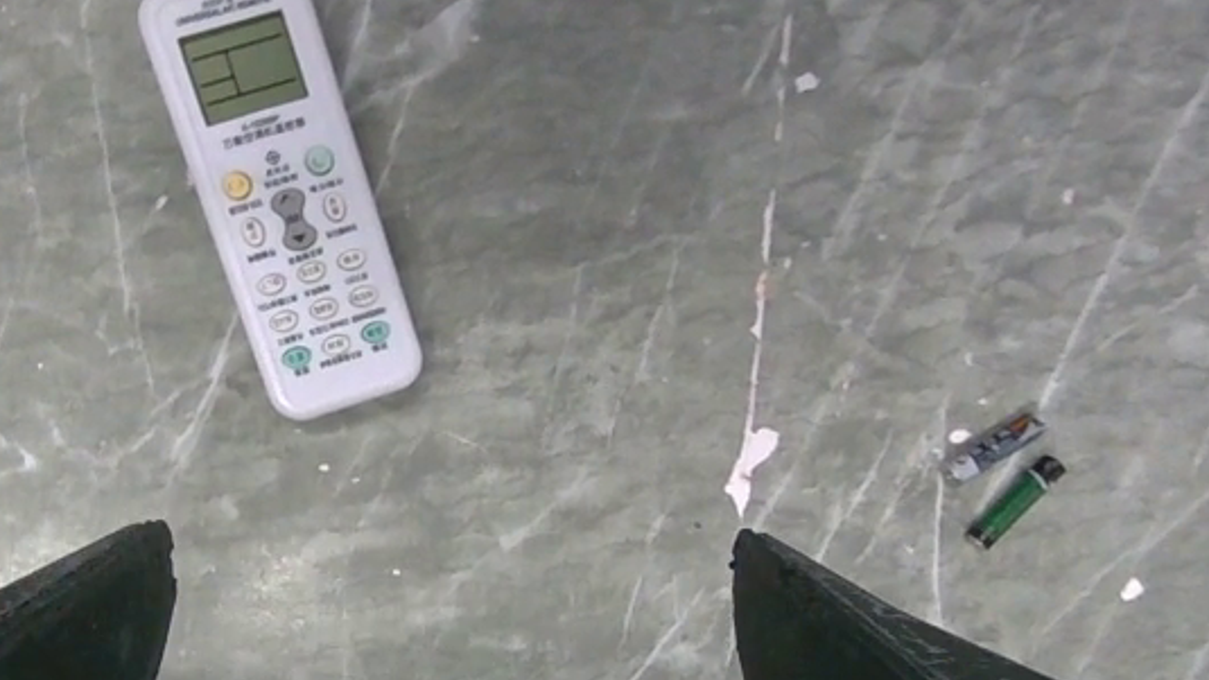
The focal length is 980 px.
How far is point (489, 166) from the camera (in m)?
0.32
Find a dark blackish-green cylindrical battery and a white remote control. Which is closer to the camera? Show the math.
Dark blackish-green cylindrical battery: pixel (1020, 495), depth ≈ 36.5 cm
White remote control: pixel (240, 59), depth ≈ 28.3 cm
Comparison: 28.3 < 36.5
Closer: white remote control
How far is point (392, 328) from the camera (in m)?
0.30
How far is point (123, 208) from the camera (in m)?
0.30
